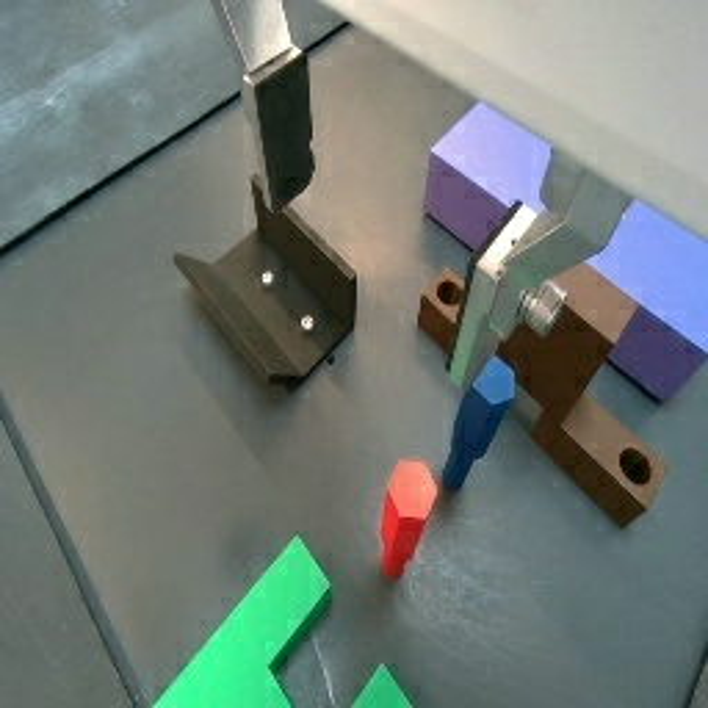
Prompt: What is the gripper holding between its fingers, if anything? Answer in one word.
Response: nothing

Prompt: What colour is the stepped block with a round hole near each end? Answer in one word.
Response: brown

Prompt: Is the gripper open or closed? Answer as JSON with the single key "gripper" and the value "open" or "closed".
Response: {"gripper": "open"}

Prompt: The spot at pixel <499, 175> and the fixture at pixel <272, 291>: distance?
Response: 20.1 cm

